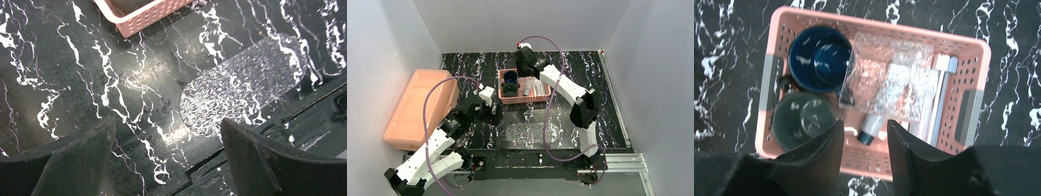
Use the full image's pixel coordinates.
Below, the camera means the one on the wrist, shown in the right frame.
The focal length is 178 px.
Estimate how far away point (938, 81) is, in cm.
30.7
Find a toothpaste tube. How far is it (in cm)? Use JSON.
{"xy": [870, 130], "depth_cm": 29.7}
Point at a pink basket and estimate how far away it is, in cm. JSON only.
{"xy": [976, 61], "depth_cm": 24.6}
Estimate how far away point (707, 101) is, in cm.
32.9
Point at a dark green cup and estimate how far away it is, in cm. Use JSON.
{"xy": [802, 118], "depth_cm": 31.3}
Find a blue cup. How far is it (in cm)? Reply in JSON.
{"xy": [818, 59], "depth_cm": 30.7}
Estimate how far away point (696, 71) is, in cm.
32.5
